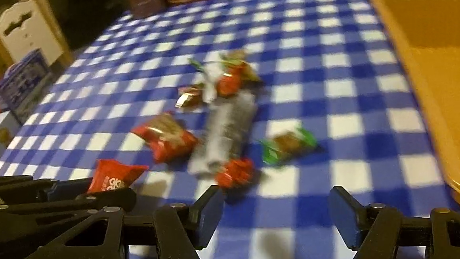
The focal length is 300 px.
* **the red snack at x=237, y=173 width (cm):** 2.0
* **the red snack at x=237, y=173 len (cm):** 2.8
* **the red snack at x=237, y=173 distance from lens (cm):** 21.4
